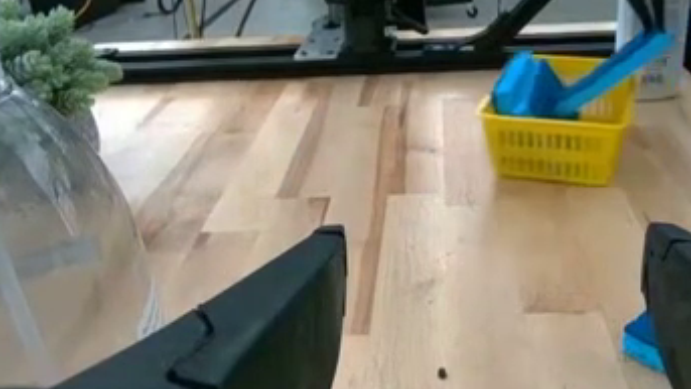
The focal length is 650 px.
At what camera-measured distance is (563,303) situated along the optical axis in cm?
37.4

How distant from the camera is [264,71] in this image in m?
0.776

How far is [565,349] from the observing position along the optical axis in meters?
0.342

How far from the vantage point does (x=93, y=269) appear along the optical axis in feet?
0.661

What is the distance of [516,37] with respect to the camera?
0.748 meters

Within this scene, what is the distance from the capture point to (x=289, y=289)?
0.083 metres

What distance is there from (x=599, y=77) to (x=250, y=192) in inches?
11.57

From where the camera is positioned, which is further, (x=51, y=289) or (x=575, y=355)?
(x=575, y=355)

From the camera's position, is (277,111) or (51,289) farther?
(277,111)

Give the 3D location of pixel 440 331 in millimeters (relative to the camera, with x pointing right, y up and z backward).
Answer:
(54, -76, -369)

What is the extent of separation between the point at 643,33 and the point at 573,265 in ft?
0.671

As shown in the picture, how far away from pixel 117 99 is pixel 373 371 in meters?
0.524

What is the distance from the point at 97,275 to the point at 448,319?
8.74 inches

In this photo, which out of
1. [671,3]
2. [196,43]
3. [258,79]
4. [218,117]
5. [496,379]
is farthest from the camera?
[196,43]

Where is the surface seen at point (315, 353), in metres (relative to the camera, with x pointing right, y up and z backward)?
(-0.004, -0.021, -0.089)

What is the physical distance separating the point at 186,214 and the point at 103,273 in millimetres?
317

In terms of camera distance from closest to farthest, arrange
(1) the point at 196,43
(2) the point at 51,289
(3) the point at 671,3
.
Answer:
(2) the point at 51,289 → (3) the point at 671,3 → (1) the point at 196,43

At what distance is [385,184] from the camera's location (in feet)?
1.722

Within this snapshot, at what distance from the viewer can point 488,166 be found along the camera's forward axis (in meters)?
0.530

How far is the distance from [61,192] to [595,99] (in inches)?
17.36

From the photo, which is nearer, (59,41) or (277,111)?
(59,41)

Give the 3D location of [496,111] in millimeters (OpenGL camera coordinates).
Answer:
(122, 67, -514)

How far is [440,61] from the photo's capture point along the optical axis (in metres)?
0.742
